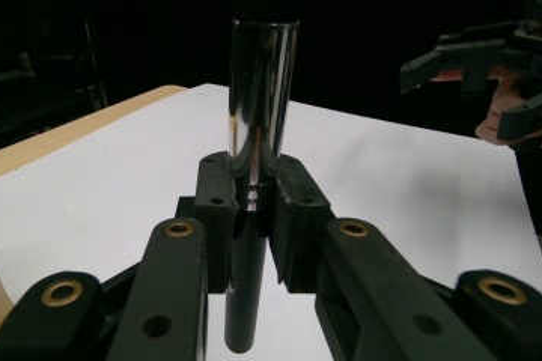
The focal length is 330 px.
the shiny metal ferrule at x=264, y=41, width
Tell me briefly.
Answer: It's about 14 mm across.
Give me the longest visible dimension of the shiny metal ferrule at x=264, y=41. Tell me briefly.
Answer: It's 50 mm long.
